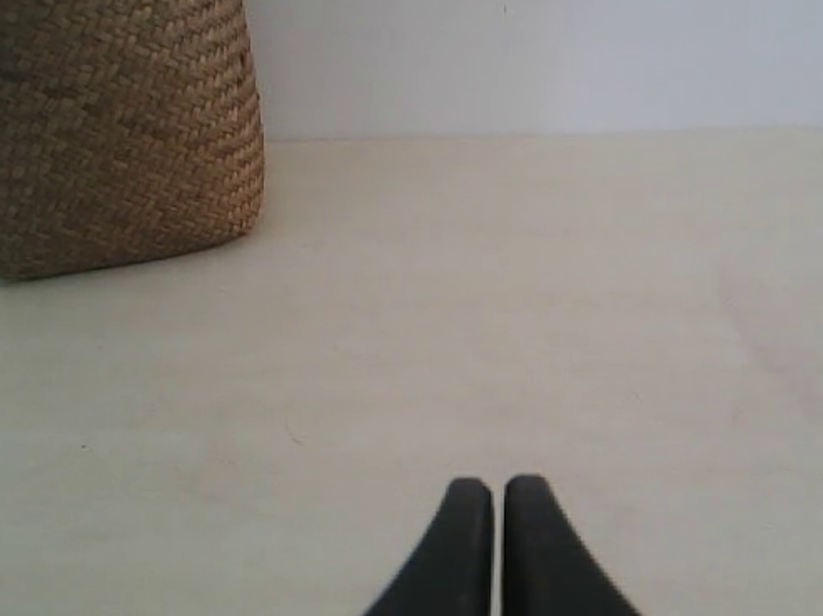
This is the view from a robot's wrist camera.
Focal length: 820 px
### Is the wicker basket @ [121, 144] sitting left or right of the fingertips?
left

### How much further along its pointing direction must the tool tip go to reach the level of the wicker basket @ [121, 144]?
0.372 m

